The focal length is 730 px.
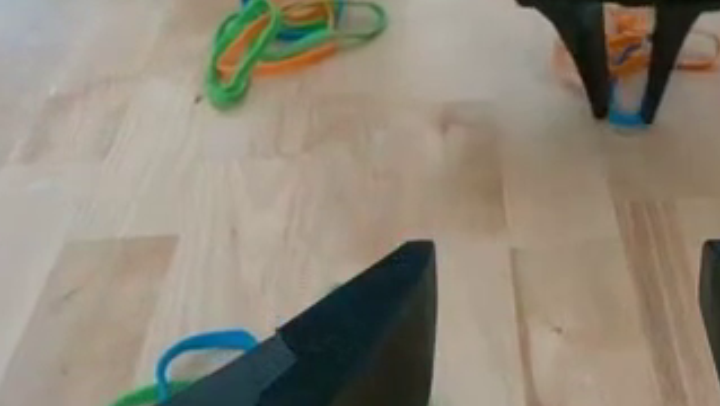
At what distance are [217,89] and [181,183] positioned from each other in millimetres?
66

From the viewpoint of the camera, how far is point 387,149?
350 millimetres

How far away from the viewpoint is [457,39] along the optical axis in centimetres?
40.5

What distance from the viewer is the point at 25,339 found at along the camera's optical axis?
1.002 feet

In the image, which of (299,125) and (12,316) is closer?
(12,316)

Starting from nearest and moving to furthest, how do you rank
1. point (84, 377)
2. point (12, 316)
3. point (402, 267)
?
point (402, 267), point (84, 377), point (12, 316)

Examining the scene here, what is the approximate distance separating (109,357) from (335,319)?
0.233 metres

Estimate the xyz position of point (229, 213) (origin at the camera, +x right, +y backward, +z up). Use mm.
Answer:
(-55, -335, -4)

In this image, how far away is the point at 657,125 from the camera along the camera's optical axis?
334mm

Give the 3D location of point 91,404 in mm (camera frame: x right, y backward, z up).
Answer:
(-91, -281, -70)

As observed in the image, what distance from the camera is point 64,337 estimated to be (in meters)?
0.303

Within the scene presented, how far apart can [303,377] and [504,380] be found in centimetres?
20.2

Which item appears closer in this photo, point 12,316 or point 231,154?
point 12,316

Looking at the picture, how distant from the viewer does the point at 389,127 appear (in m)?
0.360

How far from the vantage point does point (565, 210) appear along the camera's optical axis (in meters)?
0.306

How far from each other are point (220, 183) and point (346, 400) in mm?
289

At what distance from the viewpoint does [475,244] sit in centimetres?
30.2

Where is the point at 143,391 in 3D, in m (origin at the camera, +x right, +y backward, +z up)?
(-0.074, -0.280, -0.066)

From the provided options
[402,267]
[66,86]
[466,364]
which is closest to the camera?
[402,267]

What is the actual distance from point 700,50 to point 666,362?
7.74 inches

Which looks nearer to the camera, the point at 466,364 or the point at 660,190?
the point at 466,364

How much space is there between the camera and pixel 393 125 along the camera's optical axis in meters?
0.361

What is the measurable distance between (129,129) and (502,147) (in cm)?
18.4
